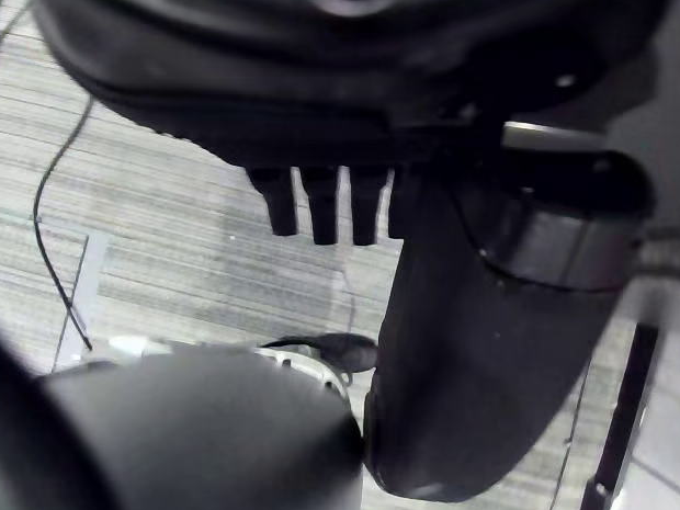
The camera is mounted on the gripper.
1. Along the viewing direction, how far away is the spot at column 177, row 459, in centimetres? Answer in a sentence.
The range from the camera to the spot at column 177, row 459 is 5.1 centimetres.
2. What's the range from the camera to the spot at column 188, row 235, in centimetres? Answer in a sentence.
The distance between the lens and the spot at column 188, row 235 is 64.7 centimetres.
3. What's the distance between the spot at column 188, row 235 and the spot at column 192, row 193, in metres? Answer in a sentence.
Measured in 3D, the distance from the spot at column 188, row 235 to the spot at column 192, row 193 is 0.079 metres.
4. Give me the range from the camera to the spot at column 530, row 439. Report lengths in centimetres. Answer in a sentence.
In camera coordinates, the spot at column 530, row 439 has a depth of 6.8 centimetres.
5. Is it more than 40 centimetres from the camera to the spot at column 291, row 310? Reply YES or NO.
YES.
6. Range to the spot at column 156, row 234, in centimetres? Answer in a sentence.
Relative to the camera, the spot at column 156, row 234 sits at a depth of 65.1 centimetres.
